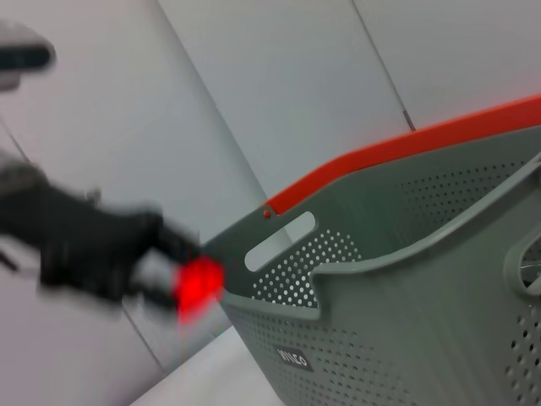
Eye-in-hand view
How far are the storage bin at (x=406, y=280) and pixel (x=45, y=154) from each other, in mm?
659mm
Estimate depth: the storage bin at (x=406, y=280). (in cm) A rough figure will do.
27cm
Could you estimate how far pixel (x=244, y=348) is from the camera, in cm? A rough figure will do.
76cm
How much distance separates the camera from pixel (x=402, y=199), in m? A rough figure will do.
0.61m
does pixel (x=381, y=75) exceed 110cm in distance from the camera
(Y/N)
N
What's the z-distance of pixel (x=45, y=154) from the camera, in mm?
773mm
